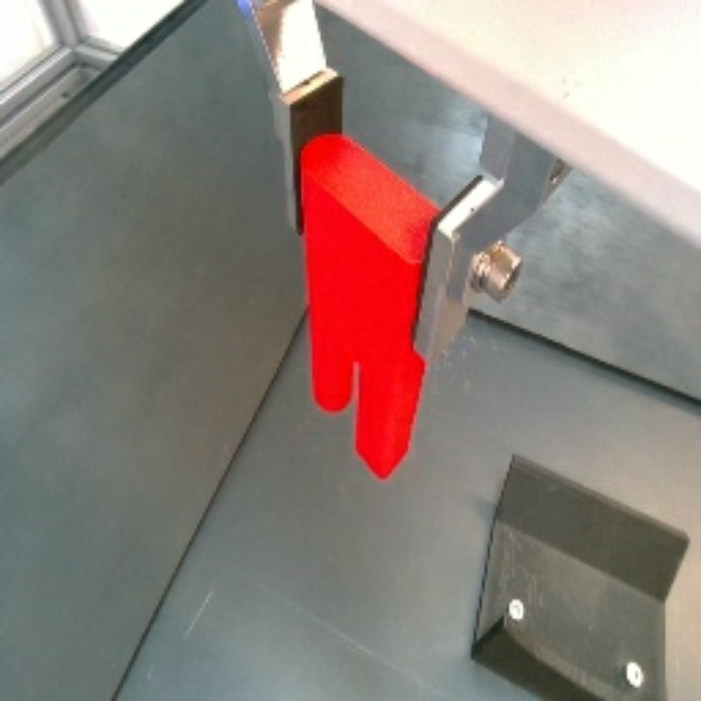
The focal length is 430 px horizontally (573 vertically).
The spot at <644, 269> has a depth from the camera of 0.372 metres.
Of the spot at <458, 141> and the spot at <486, 86>, the one farther from the camera is the spot at <458, 141>.
Out of the spot at <631, 365> and the spot at <472, 554>, closest to the camera is the spot at <472, 554>.
The depth of the spot at <436, 91> is 0.413 metres.
Relative to the camera, the spot at <283, 483> sits at a depth of 0.348 metres.
A string stretched from the spot at <472, 554> to the spot at <458, 141> would measure 0.281 metres.
